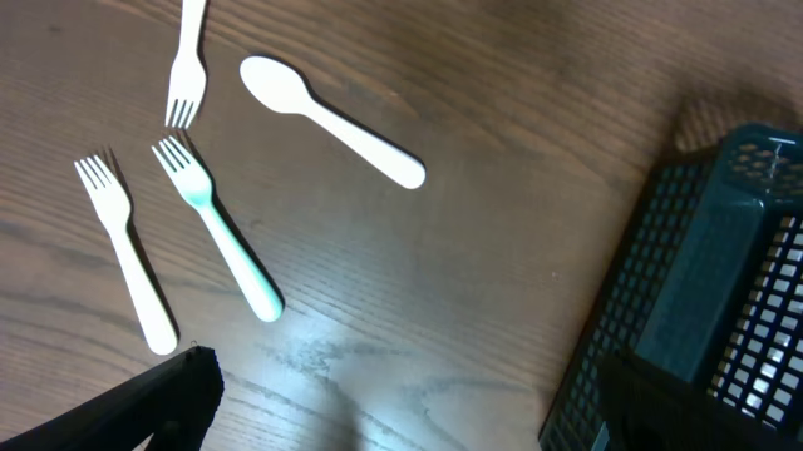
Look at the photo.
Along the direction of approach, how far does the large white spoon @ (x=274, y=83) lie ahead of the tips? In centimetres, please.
25.7 cm
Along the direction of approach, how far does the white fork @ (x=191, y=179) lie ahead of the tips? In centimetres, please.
22.8 cm
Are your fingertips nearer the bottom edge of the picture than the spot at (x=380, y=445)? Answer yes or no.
no
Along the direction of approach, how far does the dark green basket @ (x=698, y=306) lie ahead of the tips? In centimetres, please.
19.8 cm
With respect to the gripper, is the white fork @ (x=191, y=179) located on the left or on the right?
left
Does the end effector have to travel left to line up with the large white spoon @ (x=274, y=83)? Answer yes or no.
yes
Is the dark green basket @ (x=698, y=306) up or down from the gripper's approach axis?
down
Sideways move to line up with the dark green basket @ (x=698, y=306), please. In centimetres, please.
right: 24.1 cm
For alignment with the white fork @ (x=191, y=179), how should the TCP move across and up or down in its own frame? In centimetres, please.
left: 16.5 cm and down: 3.4 cm
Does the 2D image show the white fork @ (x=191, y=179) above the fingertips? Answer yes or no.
yes
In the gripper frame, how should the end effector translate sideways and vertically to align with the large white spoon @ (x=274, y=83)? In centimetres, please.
left: 9.9 cm and up: 3.4 cm
